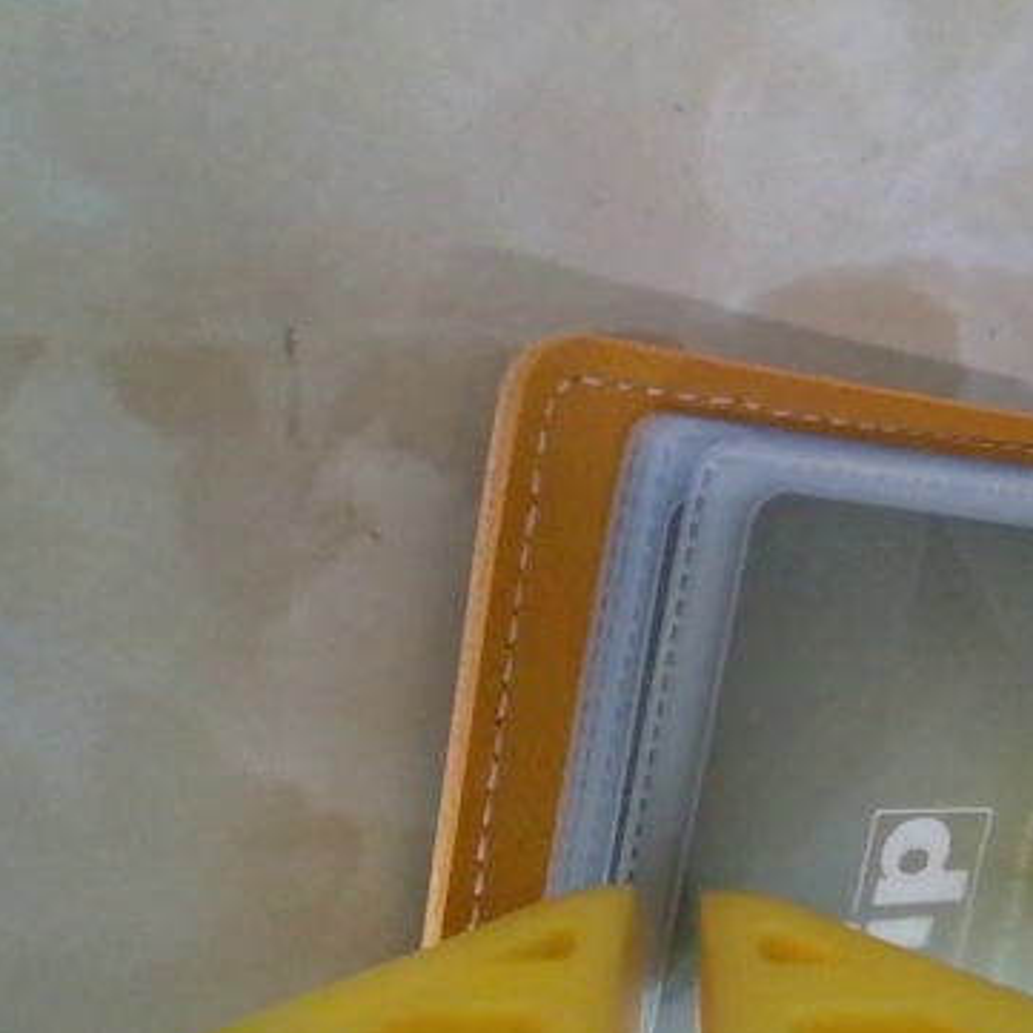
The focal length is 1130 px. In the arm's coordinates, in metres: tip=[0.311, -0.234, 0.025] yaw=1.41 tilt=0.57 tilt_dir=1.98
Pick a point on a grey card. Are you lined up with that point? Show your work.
Grey card: pixel (937, 665)
Where the gripper would land: (662, 937)
Offset right in the picture ~ 0.027 m
Offset up in the picture ~ 0.021 m
Picture right, in the arm's axes = (cos(yaw), sin(yaw)) = (cos(1.41), sin(1.41)) = (0.160, 0.987)
Picture up, in the arm's axes = (-sin(yaw), cos(yaw)) = (-0.987, 0.160)
Move = offset right * picture right + offset up * picture up = 0.027 * (0.160, 0.987) + 0.021 * (-0.987, 0.160) = (-0.016, 0.030) m
New position = tip + move = (0.311, -0.234) + (-0.016, 0.030) = (0.295, -0.204) m
Length of the move = sqrt((-0.016)**2 + 0.030**2) = 0.034 m
Lined up (within 0.02 m)? 0.034 >= 0.02, so no
